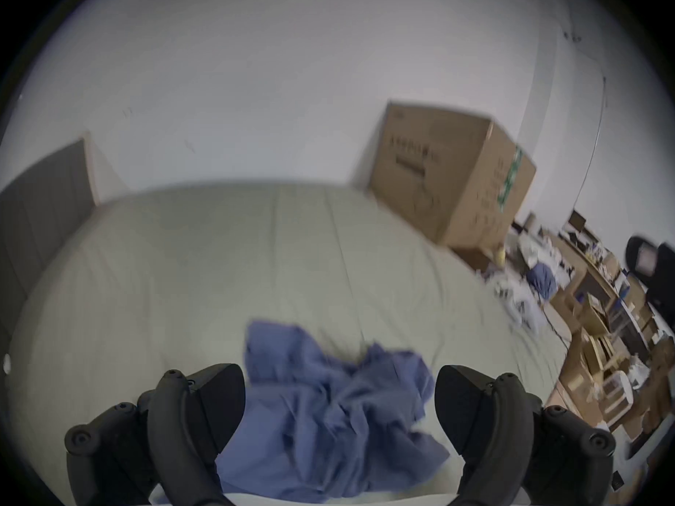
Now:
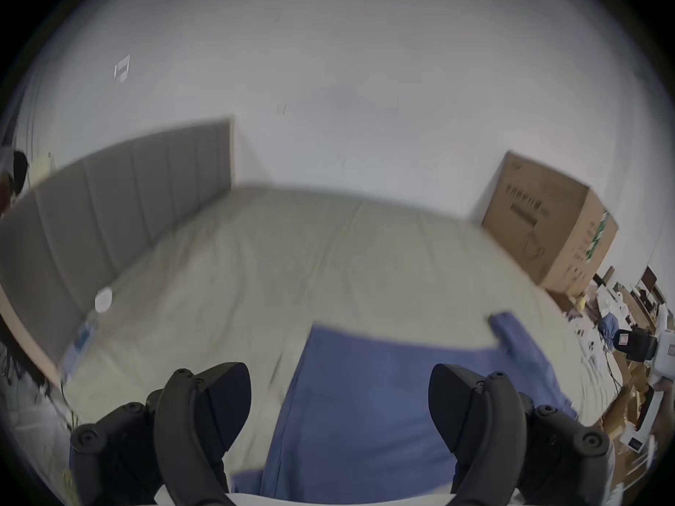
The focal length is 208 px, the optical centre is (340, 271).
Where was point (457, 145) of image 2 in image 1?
[323, 103]
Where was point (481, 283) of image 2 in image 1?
[344, 258]
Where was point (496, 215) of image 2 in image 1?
[381, 174]
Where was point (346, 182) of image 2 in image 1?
[199, 172]
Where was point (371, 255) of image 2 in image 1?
[190, 255]
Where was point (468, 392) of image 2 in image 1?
on the gripper
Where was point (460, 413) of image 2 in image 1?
on the gripper
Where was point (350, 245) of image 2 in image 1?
[172, 248]
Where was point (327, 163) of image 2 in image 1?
[177, 155]
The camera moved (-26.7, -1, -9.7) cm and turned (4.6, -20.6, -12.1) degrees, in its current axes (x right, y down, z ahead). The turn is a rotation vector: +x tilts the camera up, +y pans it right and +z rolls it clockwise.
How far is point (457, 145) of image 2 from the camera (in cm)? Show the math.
In image 1: (323, 103)
Lens distortion: too large to triangulate
Estimated depth ≈ 84.8 cm
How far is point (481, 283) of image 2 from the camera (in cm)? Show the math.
In image 1: (344, 258)
Lens distortion: too large to triangulate
Estimated depth ≈ 57.6 cm
